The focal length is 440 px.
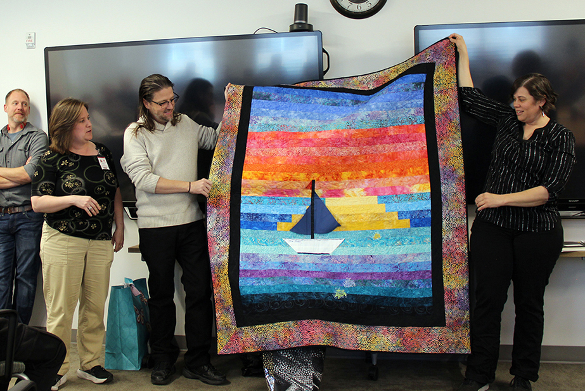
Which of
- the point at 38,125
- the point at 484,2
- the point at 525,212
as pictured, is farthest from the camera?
the point at 38,125

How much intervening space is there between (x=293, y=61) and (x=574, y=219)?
1.78 m

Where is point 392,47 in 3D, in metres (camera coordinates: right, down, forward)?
(0.57, -0.84, 2.51)

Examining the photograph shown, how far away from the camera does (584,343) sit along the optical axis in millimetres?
2437

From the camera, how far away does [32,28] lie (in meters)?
2.90

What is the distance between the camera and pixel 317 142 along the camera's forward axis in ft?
6.99

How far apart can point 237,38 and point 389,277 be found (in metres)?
1.57

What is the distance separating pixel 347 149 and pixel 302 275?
0.63m

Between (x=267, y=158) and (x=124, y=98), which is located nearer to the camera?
(x=267, y=158)

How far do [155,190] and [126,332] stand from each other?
2.89 ft

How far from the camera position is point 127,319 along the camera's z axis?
2479 millimetres

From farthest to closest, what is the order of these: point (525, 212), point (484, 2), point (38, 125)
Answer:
point (38, 125) > point (484, 2) > point (525, 212)

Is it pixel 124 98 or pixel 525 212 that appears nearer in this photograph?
pixel 525 212

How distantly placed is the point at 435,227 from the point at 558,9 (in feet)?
4.78

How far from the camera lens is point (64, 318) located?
2.24 m

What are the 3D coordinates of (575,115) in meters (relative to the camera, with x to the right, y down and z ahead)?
(1.48, -0.42, 2.29)

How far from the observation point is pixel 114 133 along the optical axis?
8.98 ft

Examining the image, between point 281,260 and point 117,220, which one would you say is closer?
point 281,260

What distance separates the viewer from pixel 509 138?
2.02 meters

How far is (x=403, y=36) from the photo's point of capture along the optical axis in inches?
98.3

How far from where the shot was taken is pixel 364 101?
217cm

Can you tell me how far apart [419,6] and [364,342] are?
1834mm

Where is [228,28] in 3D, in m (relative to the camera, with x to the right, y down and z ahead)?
(-0.38, -1.00, 2.66)
